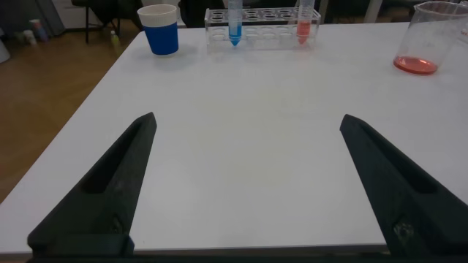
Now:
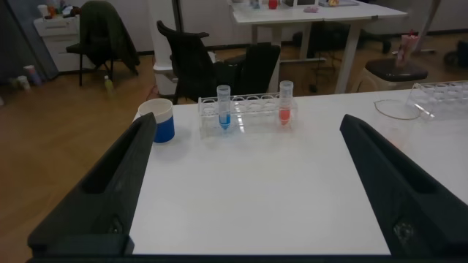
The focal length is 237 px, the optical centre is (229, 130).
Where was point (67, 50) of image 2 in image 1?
[73, 3]
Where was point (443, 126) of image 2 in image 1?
out of view
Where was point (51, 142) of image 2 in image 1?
[57, 94]
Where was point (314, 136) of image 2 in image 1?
[335, 55]
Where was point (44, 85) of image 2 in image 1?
[51, 42]
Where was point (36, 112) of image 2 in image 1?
[42, 66]
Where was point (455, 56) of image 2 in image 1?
out of view
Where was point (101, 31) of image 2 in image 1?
out of view
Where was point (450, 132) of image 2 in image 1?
out of view
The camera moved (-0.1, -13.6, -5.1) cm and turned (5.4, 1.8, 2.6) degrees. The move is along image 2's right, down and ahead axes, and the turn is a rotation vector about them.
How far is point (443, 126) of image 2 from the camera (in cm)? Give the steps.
In image 1: out of view, so can't triangulate
Depth: about 57.8 cm
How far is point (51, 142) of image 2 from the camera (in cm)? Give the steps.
In image 1: (57, 94)
Lens distortion: small
With the camera's turn undone = (57, 94) rotated by (-5.4, -1.8, -2.6) degrees = (46, 124)
Parallax in y = 124 - 142 = -18 px
Pixels from centre = 124 - 130 = -6 px
Depth = (focal length * move down - pixels from centre * move ahead) / parallax = (237 * (-13.6) - (-6) * (-5.1)) / (-18) = (-3223.2 - 30.6) / (-18) = -3253.8 / (-18) = 180.8 cm
